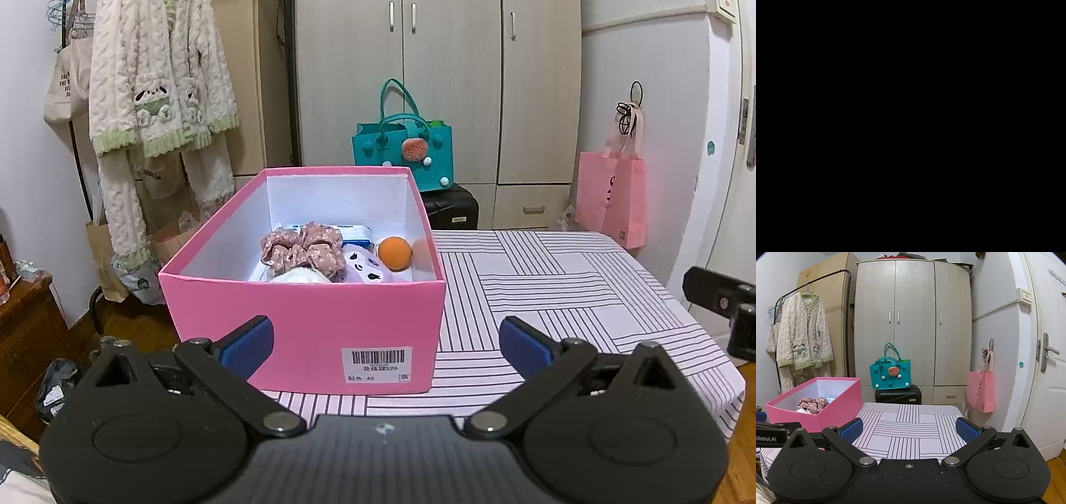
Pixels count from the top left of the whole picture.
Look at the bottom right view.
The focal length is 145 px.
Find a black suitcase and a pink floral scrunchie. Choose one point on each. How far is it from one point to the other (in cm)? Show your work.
Black suitcase: pixel (898, 396), depth ≈ 107.2 cm
Pink floral scrunchie: pixel (814, 404), depth ≈ 34.7 cm
Difference across the image ≈ 19.5 cm
Depth difference = 107.2 - 34.7 = 72.5 cm
Straight-line distance = √(difference across the image² + depth difference²) = √(19.5² + 72.5²) = 75.1 cm
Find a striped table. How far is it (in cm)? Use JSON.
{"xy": [907, 432], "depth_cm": 38.7}
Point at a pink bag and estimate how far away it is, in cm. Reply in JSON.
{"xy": [980, 391], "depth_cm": 91.5}
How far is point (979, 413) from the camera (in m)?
1.05
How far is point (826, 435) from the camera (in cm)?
7.0
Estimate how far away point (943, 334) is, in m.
1.17
